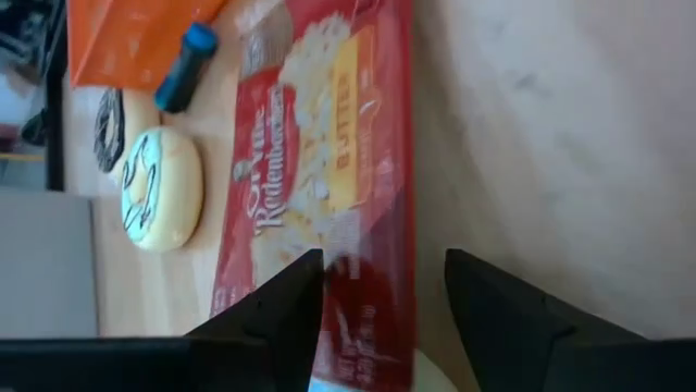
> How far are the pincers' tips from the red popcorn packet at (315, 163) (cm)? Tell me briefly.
Approximately 4.0 centimeters.
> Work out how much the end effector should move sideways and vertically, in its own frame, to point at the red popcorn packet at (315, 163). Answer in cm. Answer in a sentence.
The gripper should go 2.2 centimeters to the left and 2.6 centimeters up.
